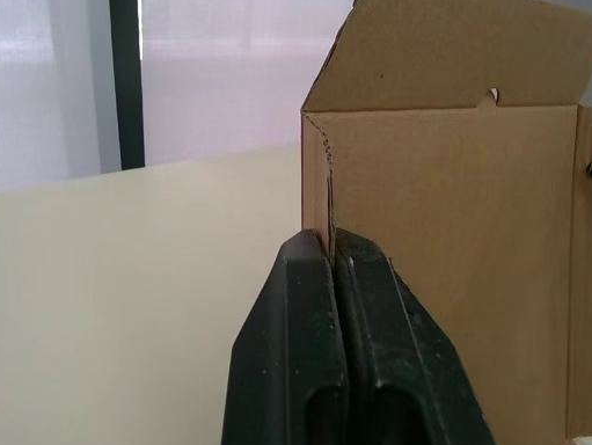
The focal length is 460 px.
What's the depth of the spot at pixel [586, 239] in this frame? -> 8.6 inches
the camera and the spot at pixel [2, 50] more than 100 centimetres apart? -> no
